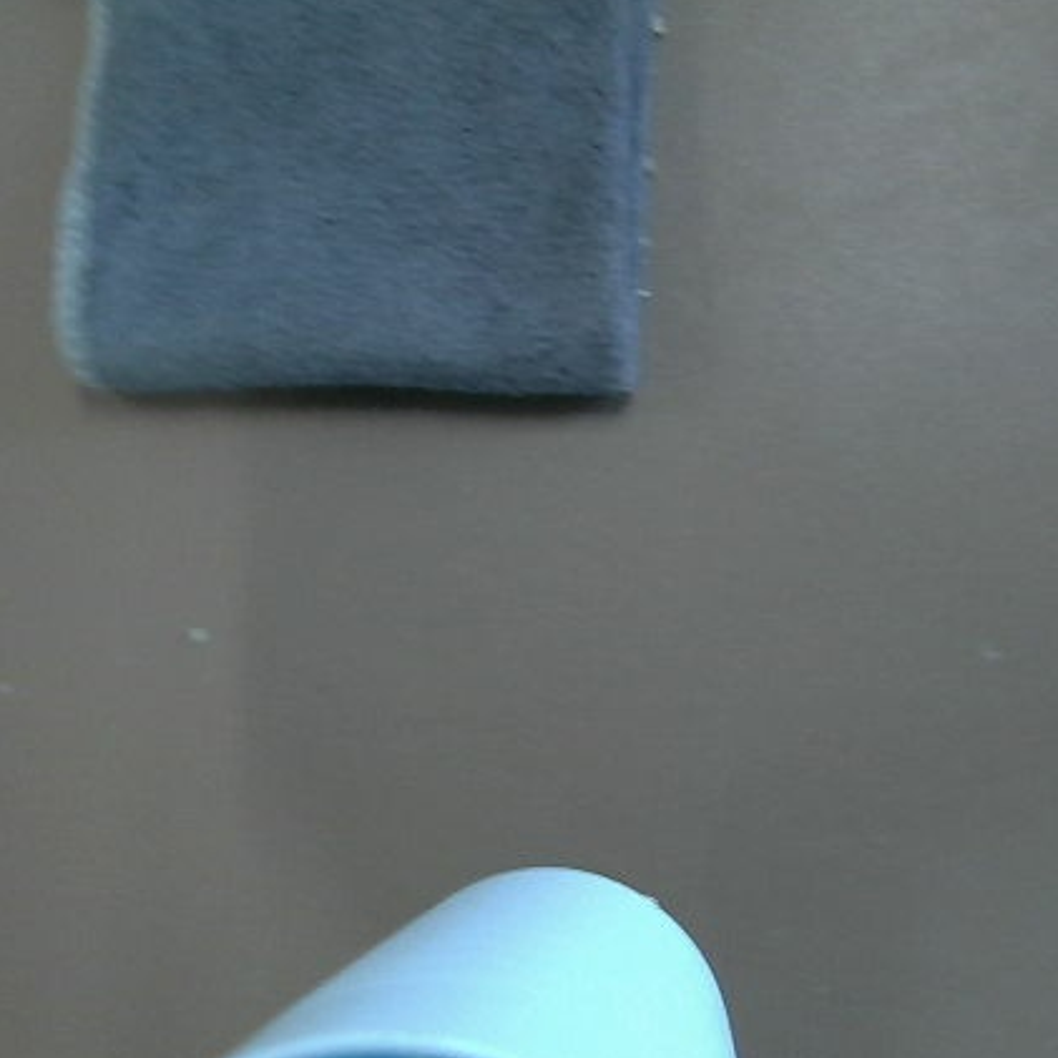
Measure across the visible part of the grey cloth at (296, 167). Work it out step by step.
Actual size: about 12.6 cm
Opposite edges: (72, 166), (645, 170)
Apparent size = sqrt((645 - 72)^2 + (170 - 166)^2) = 573 px
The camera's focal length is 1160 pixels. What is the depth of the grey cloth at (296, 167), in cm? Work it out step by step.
Distance from the camera = focal length * actual size / apparent size = 1160 * 12.6 / 573 = 25.5 cm
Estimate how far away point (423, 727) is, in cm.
24.3
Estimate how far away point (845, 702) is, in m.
0.237
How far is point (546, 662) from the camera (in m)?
0.243
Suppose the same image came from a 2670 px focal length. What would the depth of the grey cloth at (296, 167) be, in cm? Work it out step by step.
Distance from the camera = focal length * actual size / apparent size = 2670 * 12.6 / 573 = 58.7 cm
